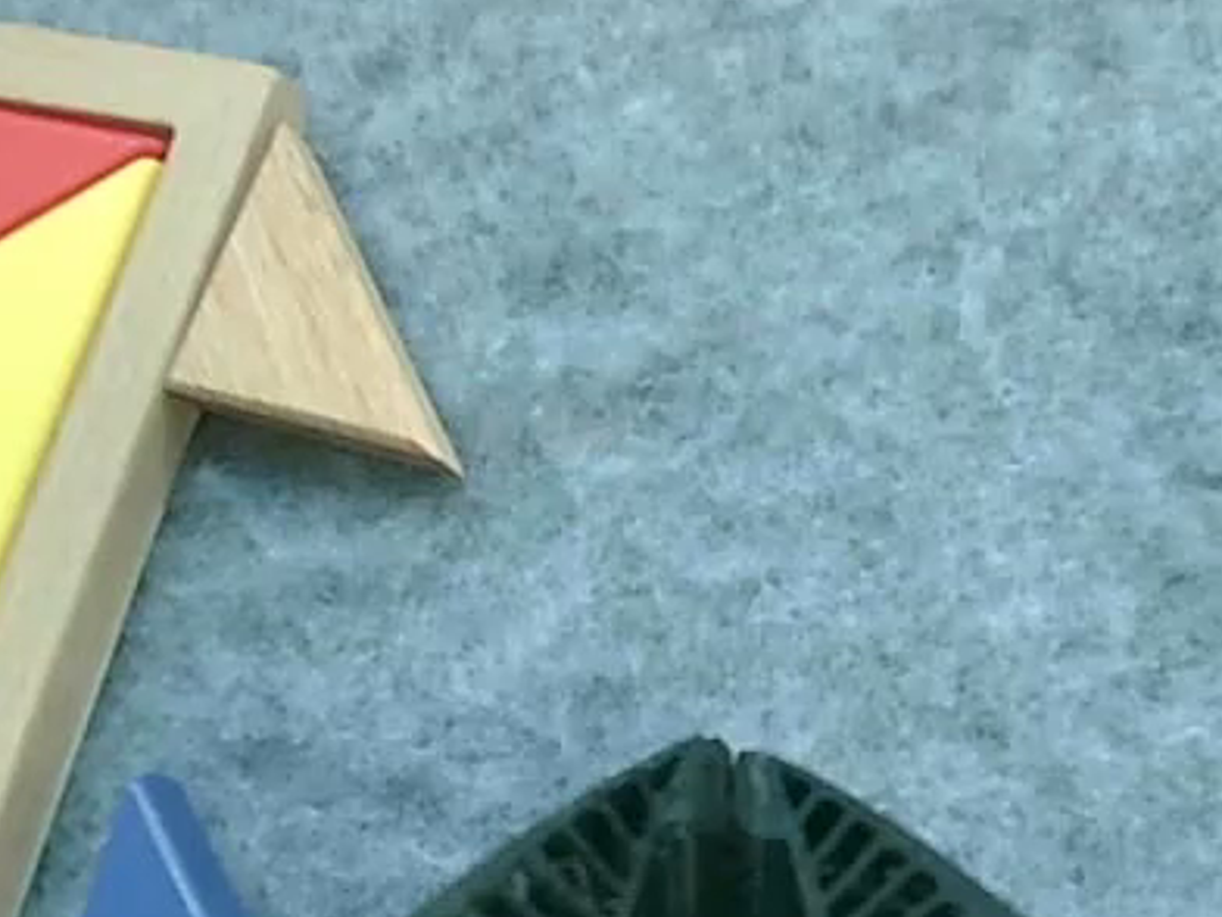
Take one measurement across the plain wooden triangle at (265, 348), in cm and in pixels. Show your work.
True size ≈ 2.4 cm
Endpoints: (175, 391), (377, 295)
Size in pixels = √((377 − 175)² + (391 − 295)²) = 224 px
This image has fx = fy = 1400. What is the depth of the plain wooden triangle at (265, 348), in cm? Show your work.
Depth = focal length × true size ÷ size in pixels = 1400 × 2.4 ÷ 224 = 15.0 cm
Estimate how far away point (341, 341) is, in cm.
15.4
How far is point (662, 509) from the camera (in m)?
0.154
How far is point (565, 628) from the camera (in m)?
0.152
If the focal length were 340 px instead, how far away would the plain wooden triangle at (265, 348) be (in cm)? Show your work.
Depth = focal length × true size ÷ size in pixels = 340 × 2.4 ÷ 224 = 3.6 cm
